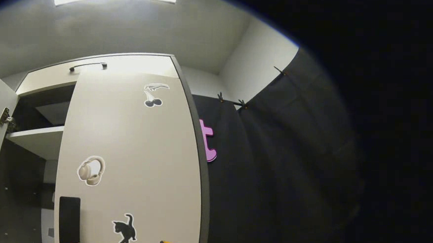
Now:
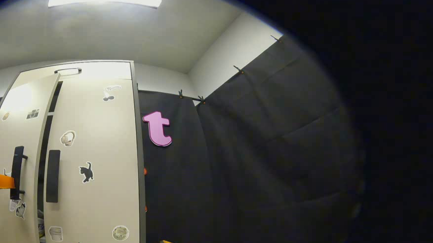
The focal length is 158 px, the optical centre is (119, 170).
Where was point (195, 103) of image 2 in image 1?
[237, 108]
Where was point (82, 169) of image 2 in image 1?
[119, 221]
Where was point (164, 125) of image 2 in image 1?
[207, 136]
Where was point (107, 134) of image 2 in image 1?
[159, 162]
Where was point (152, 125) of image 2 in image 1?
hidden
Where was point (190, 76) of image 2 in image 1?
[222, 78]
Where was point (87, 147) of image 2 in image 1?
[127, 184]
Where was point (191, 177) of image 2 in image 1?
[238, 199]
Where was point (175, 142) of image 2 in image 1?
[220, 156]
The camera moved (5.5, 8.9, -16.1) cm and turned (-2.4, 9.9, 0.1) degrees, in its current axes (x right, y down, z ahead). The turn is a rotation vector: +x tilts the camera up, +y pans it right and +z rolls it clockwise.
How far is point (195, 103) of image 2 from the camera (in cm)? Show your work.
In image 1: (237, 108)
Lens distortion: too large to triangulate
Estimated depth ≈ 111.0 cm
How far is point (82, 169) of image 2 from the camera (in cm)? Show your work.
In image 1: (119, 221)
Lens distortion: too large to triangulate
Estimated depth ≈ 41.0 cm
